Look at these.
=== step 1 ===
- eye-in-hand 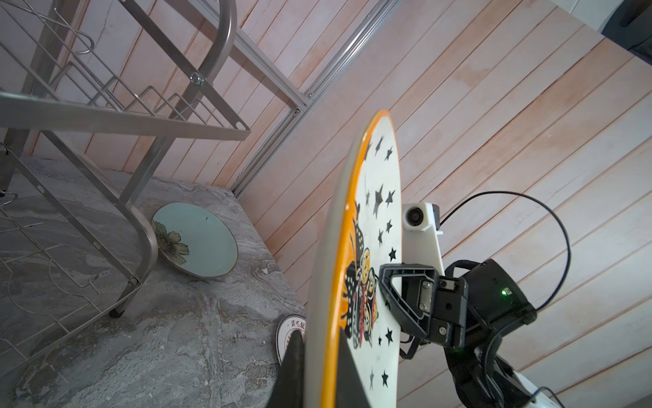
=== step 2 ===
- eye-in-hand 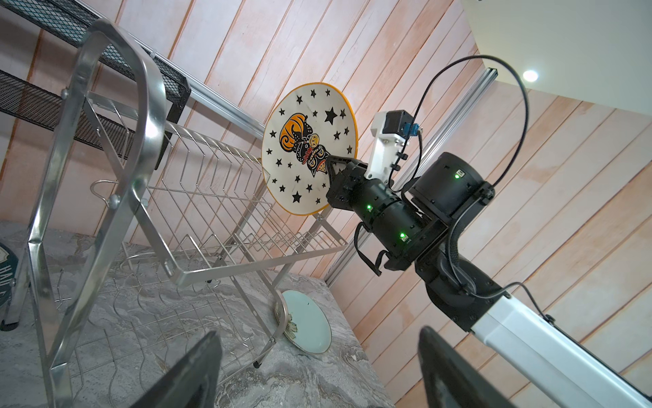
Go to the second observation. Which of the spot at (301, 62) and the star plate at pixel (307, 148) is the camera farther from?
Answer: The spot at (301, 62) is more distant.
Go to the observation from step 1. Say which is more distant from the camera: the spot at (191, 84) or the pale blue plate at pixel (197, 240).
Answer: The pale blue plate at pixel (197, 240) sits farther back.
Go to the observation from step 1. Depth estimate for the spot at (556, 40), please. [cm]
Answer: It's roughly 51.7 cm from the lens.
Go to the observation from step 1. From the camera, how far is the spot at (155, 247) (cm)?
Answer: It's about 29.1 cm away.
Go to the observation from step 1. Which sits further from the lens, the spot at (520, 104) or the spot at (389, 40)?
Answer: the spot at (389, 40)
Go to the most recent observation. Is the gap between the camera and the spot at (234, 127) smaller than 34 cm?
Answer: no
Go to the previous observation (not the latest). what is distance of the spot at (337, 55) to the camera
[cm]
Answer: About 65.6 cm from the camera.
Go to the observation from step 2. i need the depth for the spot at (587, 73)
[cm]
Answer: Close to 53.8 cm.
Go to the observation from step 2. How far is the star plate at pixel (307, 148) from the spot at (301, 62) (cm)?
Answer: About 23.8 cm.
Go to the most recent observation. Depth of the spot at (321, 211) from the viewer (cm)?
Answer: Close to 41.4 cm.
